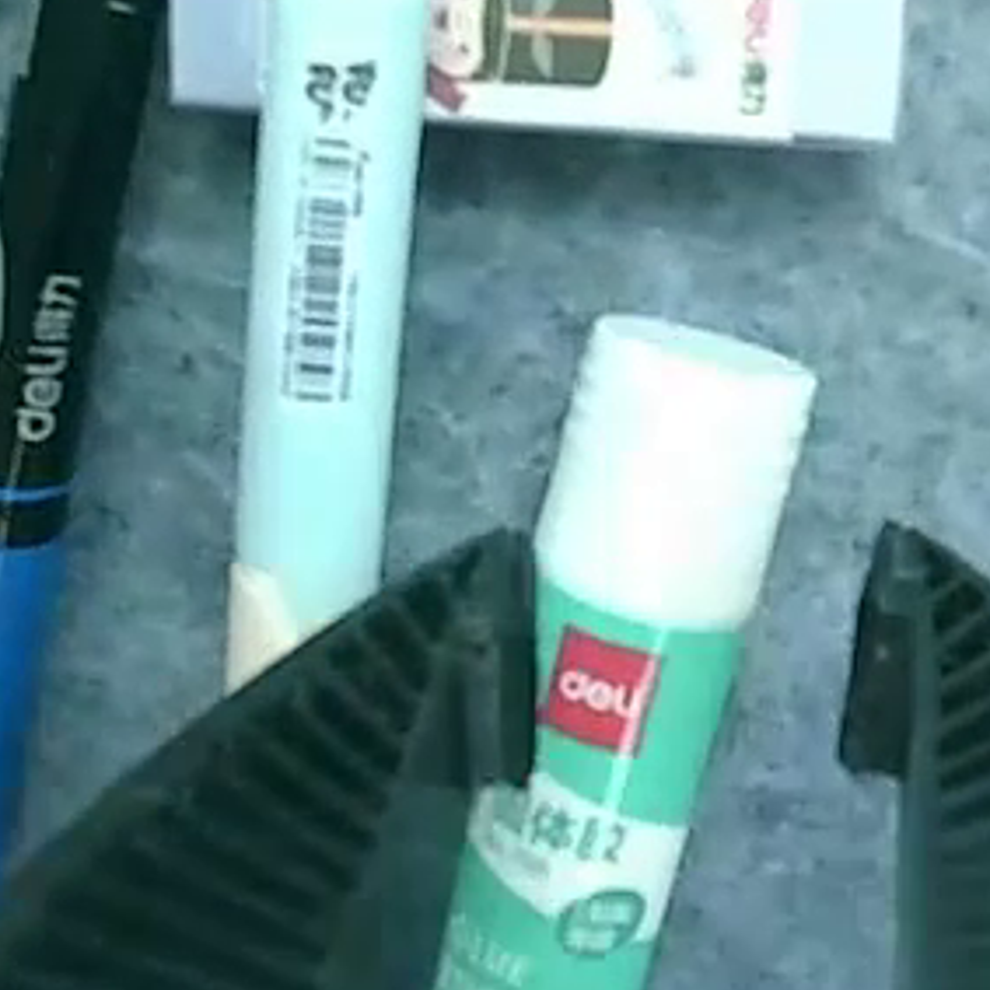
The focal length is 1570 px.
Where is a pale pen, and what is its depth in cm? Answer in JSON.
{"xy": [337, 211], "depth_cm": 12.0}
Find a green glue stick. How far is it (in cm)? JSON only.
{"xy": [627, 788], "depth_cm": 13.0}
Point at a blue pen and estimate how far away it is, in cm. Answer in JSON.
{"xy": [64, 246], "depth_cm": 13.3}
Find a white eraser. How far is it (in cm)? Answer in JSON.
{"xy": [533, 29], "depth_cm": 12.8}
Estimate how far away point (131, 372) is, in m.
0.15
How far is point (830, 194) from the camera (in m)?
0.14
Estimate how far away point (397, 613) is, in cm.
11.7
